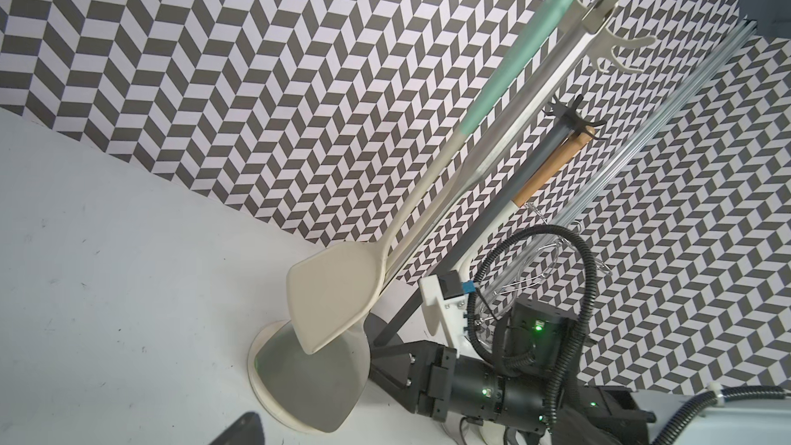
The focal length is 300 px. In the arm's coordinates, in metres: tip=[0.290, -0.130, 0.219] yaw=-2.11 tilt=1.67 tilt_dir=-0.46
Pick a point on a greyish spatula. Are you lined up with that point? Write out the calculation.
Greyish spatula: pixel (307, 378)
Where the gripper would land if it went straight down: below the image
Gap right in the image ≈ 0.011 m
Gap up in the image ≈ 0.159 m
Image right, in the arm's axes = (cos(yaw), sin(yaw)) = (cos(-2.11), sin(-2.11)) = (-0.513, -0.858)
Image up, in the arm's axes = (-sin(yaw), cos(yaw)) = (0.858, -0.513)
Move = gap right · image right + gap up · image up = 0.011 · (-0.513, -0.858) + 0.159 · (0.858, -0.513) = (0.131, -0.091) m
New position = tip + move = (0.290, -0.130) + (0.131, -0.091) = (0.421, -0.221) m
Length of the move = √(0.131² + (-0.091)²) = 0.160 m
Lined up (within 0.02 m)? 0.160 ≥ 0.02, so no
